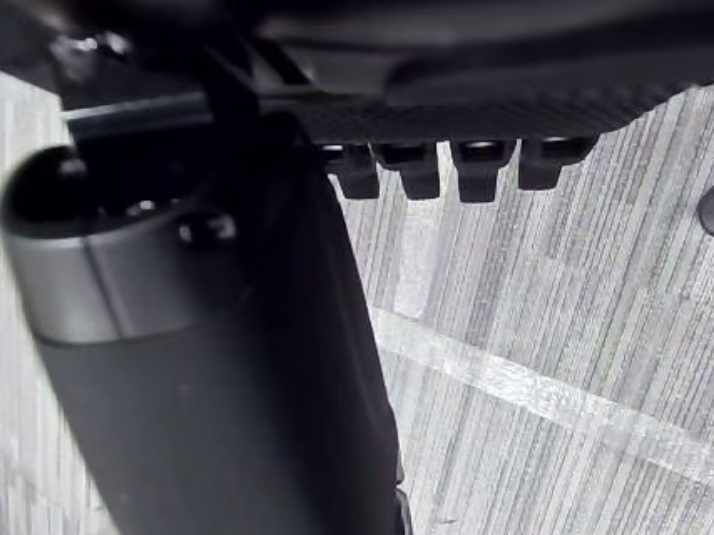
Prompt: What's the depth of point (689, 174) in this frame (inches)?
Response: around 20.8 in

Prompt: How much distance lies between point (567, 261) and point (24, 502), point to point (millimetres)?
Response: around 1595 mm

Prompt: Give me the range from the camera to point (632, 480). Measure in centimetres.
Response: around 61.9 cm

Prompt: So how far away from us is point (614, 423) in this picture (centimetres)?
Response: around 62.0 cm

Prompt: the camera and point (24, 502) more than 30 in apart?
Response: yes

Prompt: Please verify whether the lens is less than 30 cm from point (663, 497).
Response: no

